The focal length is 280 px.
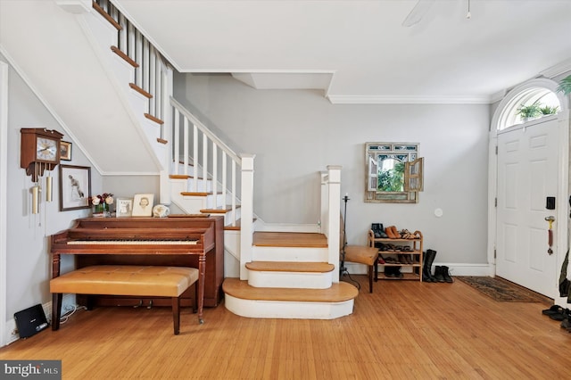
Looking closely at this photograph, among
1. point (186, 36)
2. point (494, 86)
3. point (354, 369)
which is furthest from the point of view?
point (494, 86)

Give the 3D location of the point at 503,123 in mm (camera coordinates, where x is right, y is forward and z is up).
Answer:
(3090, 3994, 942)

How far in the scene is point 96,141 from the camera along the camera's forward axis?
2861 mm

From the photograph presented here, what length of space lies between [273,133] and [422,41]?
224 cm

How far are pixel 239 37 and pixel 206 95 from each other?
1.79 metres

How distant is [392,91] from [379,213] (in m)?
1.76

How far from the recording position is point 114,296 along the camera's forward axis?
295 cm

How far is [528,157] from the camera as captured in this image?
3.55 m

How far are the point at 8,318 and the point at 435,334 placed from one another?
3.56m

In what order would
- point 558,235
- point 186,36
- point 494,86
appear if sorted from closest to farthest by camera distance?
point 186,36 → point 558,235 → point 494,86

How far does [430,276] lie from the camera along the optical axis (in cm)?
394

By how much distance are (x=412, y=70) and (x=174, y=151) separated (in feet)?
10.1

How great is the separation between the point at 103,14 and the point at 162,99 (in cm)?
115

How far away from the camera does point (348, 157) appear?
423 centimetres

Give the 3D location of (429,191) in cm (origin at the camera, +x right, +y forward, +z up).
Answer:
(216, 423, -2)

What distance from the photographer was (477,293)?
3496 mm

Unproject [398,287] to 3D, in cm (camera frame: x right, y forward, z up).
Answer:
(147, 367, -127)

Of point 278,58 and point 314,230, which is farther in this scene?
point 314,230

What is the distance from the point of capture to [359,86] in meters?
3.77

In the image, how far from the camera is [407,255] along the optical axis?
4.05 meters

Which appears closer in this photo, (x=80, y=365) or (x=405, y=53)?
(x=80, y=365)

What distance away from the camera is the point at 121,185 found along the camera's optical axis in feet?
10.6

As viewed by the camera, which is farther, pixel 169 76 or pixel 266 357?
pixel 169 76
